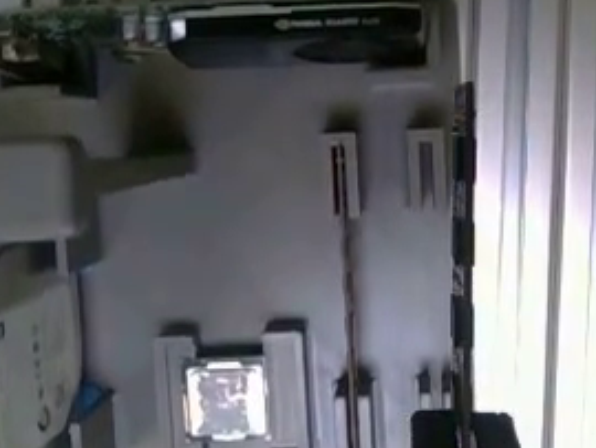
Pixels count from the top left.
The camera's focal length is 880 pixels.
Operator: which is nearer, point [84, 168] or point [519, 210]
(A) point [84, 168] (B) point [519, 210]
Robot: A
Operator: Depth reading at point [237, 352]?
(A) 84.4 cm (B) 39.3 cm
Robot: B
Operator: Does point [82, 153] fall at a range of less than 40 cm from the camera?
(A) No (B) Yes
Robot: B
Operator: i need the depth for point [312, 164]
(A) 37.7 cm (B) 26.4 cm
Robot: A
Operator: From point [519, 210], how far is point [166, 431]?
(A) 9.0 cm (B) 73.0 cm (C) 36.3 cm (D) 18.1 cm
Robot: D
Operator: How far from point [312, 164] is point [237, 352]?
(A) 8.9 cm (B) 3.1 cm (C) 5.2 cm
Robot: A
